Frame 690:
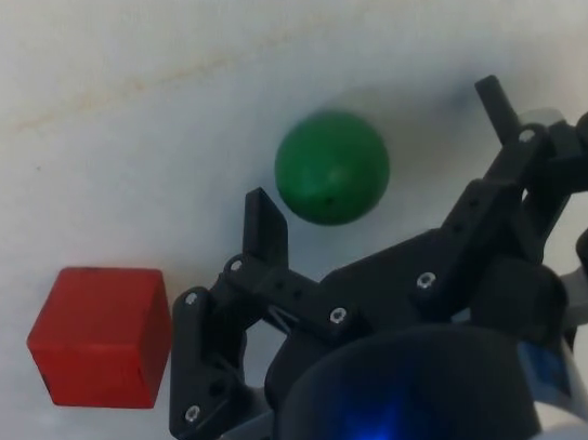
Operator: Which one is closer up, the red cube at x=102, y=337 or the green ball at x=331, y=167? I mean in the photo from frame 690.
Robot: It looks like the green ball is nearer.
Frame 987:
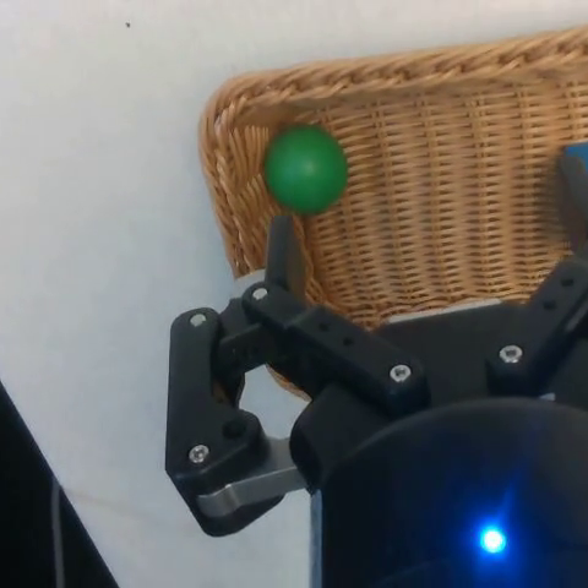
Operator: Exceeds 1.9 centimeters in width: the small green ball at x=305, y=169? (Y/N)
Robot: Y.
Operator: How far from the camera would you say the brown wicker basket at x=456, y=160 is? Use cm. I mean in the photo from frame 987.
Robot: Somewhere near 39.7 centimeters.
